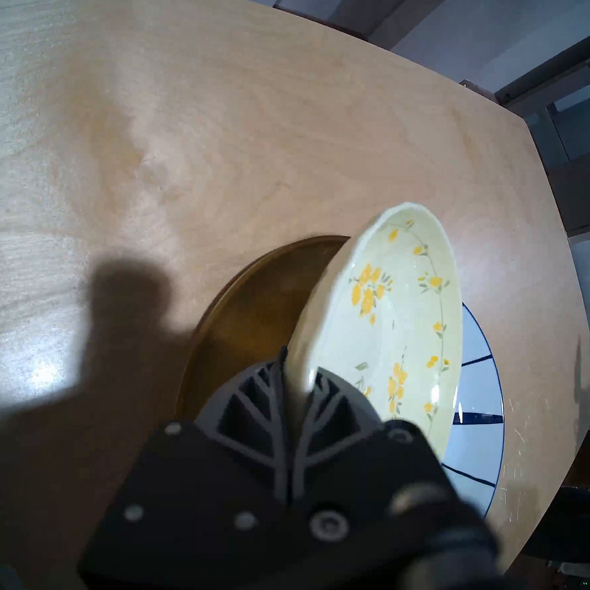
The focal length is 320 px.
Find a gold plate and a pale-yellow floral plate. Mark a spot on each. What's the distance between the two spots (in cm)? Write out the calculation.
Gold plate: pixel (247, 323), depth: about 17.3 cm
Pale-yellow floral plate: pixel (380, 320), depth: about 19.6 cm
Gap across the image: about 7.8 cm
Depth gap = 19.6 - 17.3 = 2.3 cm
Total distance = sqrt(gap across the image^2 + depth gap^2) = sqrt(7.8^2 + 2.3^2) = 8.1 cm
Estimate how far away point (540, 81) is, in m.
2.611
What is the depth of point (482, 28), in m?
1.631
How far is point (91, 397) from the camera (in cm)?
13.4
